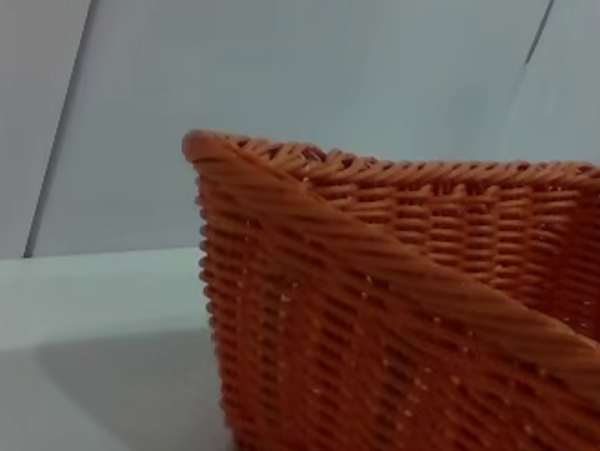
| the basket seen at [488, 384] depth (from camera) | 0.27 m |
| depth of pixel [422, 348] | 0.28 m |
